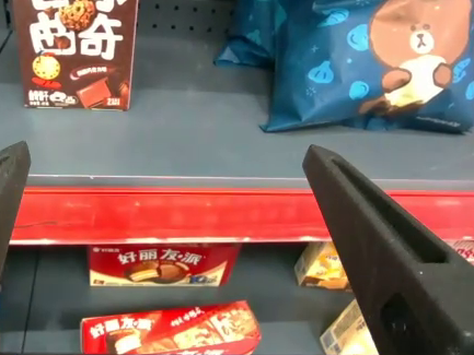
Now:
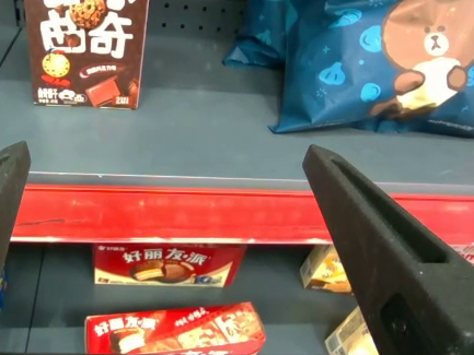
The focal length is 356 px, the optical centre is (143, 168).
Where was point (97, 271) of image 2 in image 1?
[93, 273]
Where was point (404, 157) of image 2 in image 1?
[393, 154]
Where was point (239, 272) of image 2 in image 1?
[234, 271]
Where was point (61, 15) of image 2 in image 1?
[51, 18]
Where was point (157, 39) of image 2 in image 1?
[147, 40]
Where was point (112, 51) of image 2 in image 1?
[102, 53]
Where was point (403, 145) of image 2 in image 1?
[392, 142]
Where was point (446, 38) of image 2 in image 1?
[431, 36]
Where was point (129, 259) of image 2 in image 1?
[124, 260]
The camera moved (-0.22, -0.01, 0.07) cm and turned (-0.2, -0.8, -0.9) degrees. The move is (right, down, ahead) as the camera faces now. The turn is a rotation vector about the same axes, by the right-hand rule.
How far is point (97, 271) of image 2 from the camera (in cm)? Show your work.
Match in image 1: (93, 273)
Lens distortion: small
Corrected for the turn = (93, 273) rotated by (0.2, 0.8, 0.9) degrees = (96, 271)
Shift in x = 96 - 97 = -1 px, too small to triangulate
Depth by eye ≈ 65.0 cm
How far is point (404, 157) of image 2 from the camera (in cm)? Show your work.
Match in image 1: (393, 154)
Lens distortion: small
Corrected for the turn = (393, 154) rotated by (0.2, 0.8, 0.9) degrees = (401, 157)
Shift in x = 401 - 404 = -3 px, too small to triangulate
Depth by eye ≈ 29.6 cm
